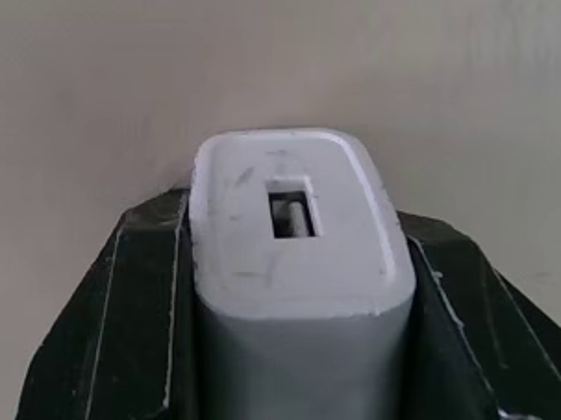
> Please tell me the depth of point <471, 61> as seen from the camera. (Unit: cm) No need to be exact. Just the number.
10
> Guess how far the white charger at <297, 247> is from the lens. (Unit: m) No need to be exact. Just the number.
0.08
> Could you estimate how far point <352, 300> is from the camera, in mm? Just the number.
73
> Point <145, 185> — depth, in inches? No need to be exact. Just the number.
4
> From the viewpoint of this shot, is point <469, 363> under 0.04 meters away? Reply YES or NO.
NO
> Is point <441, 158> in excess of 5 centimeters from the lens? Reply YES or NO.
YES
